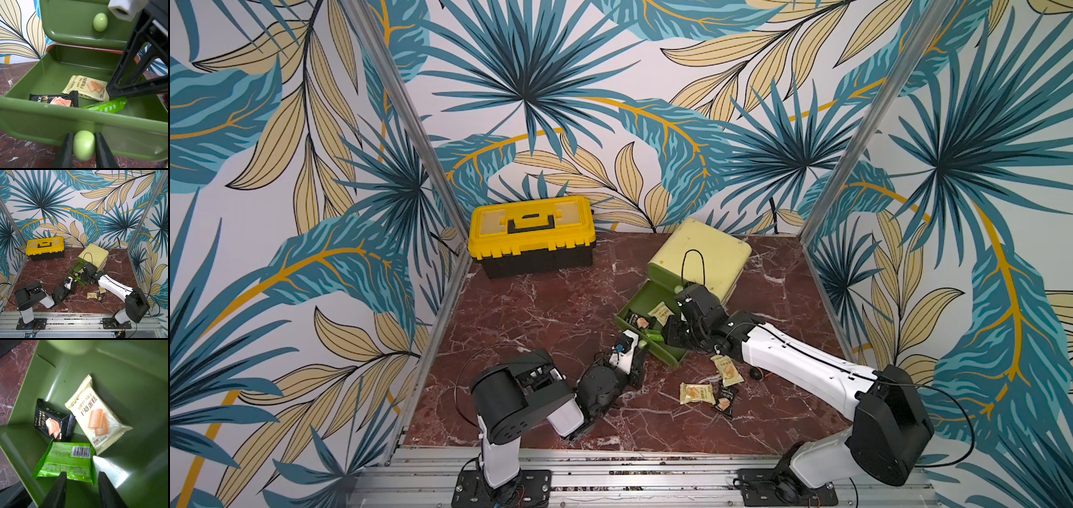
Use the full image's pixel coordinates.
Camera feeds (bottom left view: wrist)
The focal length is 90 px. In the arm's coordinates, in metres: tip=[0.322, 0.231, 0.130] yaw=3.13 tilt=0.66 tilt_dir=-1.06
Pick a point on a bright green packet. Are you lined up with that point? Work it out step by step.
Bright green packet: pixel (66, 460)
Where the gripper would land, going straight down: (85, 472)
Error right in the picture ≈ -0.027 m
Error up in the picture ≈ 0.009 m
Picture right, in the arm's axes = (cos(yaw), sin(yaw)) = (cos(3.13), sin(3.13)) = (-1.000, 0.012)
Picture up, in the arm's axes = (-sin(yaw), cos(yaw)) = (-0.012, -1.000)
Move = error right × picture right + error up × picture up = -0.027 × (-1.000, 0.012) + 0.009 × (-0.012, -1.000) = (0.027, -0.009) m
New position = tip + move = (0.322, 0.231) + (0.027, -0.009) = (0.349, 0.222) m
Length of the move = √(0.027² + (-0.009)²) = 0.028 m
Lined up (within 0.02 m)? 0.028 ≥ 0.02, so no
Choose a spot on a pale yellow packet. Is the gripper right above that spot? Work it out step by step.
Pale yellow packet: pixel (96, 418)
Where the gripper would land, going straight down: (85, 472)
Error right in the picture ≈ 0.009 m
Error up in the picture ≈ 0.058 m
Picture right, in the arm's axes = (cos(yaw), sin(yaw)) = (cos(3.13), sin(3.13)) = (-1.000, 0.012)
Picture up, in the arm's axes = (-sin(yaw), cos(yaw)) = (-0.012, -1.000)
Move = error right × picture right + error up × picture up = 0.009 × (-1.000, 0.012) + 0.058 × (-0.012, -1.000) = (-0.010, -0.058) m
New position = tip + move = (0.322, 0.231) + (-0.010, -0.058) = (0.312, 0.173) m
Length of the move = √((-0.010)² + (-0.058)²) = 0.059 m
Lined up (within 0.02 m)? 0.059 ≥ 0.02, so no
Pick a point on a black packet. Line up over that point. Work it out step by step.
Black packet: pixel (51, 421)
Where the gripper would land, going straight down: (85, 472)
Error right in the picture ≈ -0.061 m
Error up in the picture ≈ 0.057 m
Picture right, in the arm's axes = (cos(yaw), sin(yaw)) = (cos(3.13), sin(3.13)) = (-1.000, 0.012)
Picture up, in the arm's axes = (-sin(yaw), cos(yaw)) = (-0.012, -1.000)
Move = error right × picture right + error up × picture up = -0.061 × (-1.000, 0.012) + 0.057 × (-0.012, -1.000) = (0.060, -0.058) m
New position = tip + move = (0.322, 0.231) + (0.060, -0.058) = (0.382, 0.173) m
Length of the move = √(0.060² + (-0.058)²) = 0.083 m
Lined up before the move (within 0.02 m)? 0.083 ≥ 0.02, so no
